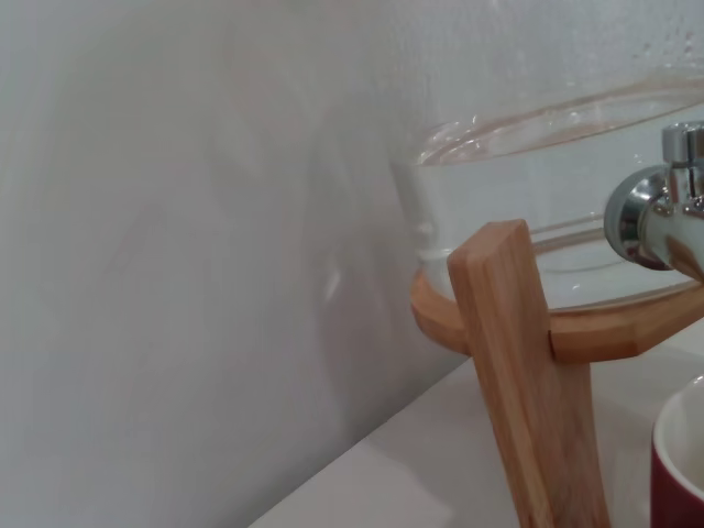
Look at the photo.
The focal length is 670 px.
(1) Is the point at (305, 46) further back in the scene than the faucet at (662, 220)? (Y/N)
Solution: Y.
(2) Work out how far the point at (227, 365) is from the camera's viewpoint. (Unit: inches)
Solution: 13.4 in.
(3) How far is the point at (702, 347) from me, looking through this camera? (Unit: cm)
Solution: 37.4 cm.
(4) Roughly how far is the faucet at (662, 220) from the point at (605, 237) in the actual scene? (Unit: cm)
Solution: 2.3 cm.
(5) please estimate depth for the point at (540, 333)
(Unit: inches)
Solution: 8.8 in.
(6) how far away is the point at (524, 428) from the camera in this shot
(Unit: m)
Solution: 0.216 m.
